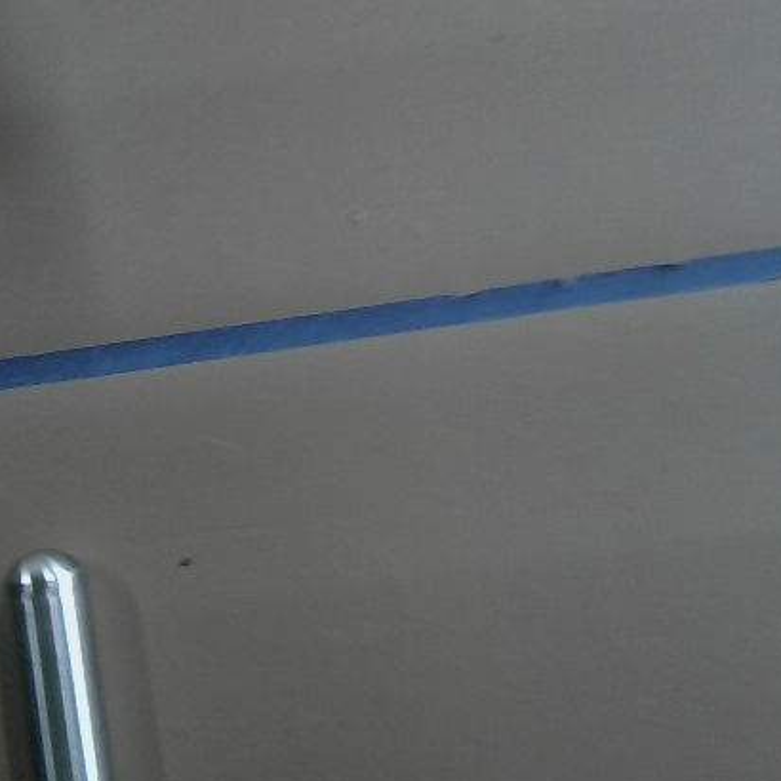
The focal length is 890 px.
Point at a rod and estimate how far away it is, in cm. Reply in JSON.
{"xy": [44, 581], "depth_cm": 26.4}
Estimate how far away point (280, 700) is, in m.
0.279
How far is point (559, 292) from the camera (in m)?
0.274
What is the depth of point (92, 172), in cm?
28.1
